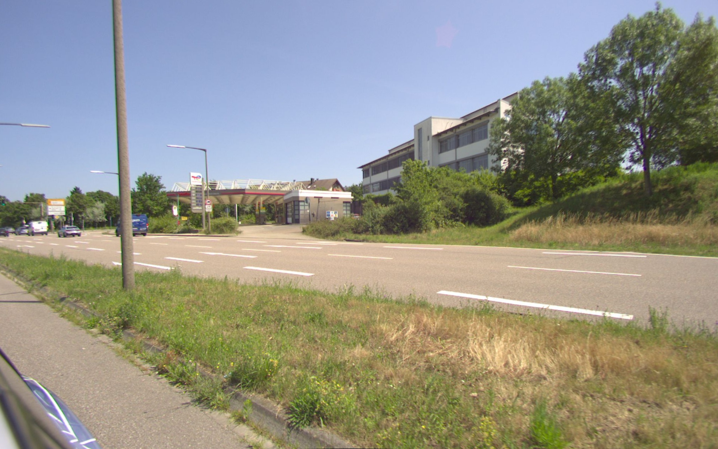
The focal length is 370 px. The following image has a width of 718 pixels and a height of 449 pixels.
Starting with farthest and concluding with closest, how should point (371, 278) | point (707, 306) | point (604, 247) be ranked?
point (604, 247) → point (371, 278) → point (707, 306)

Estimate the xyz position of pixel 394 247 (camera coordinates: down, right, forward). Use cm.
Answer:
(116, 200, 1830)

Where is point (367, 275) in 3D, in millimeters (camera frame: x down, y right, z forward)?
(1328, 355, 9755)

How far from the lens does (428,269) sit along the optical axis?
10294 millimetres

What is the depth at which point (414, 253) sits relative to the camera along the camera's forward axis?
14.9 metres

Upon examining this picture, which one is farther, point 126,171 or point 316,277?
point 316,277

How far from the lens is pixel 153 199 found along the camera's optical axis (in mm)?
61487

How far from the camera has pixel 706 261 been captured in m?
9.94

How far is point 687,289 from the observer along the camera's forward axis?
6866 millimetres

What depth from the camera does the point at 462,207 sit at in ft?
95.8

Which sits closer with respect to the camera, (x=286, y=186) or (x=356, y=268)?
(x=356, y=268)

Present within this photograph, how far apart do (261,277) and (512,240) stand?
12.4 m

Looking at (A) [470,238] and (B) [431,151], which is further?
(B) [431,151]

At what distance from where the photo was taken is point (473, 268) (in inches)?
402

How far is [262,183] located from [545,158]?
4226 centimetres

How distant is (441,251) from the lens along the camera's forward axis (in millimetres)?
15089

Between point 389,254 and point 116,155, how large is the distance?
993cm

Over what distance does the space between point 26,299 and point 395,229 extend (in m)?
19.7

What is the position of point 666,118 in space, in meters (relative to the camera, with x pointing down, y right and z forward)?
(-4.78, 14.77, 17.58)

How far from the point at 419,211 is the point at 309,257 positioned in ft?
39.0

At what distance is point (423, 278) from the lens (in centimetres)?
897

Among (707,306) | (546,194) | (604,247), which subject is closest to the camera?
(707,306)

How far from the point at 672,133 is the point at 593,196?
6.35 metres
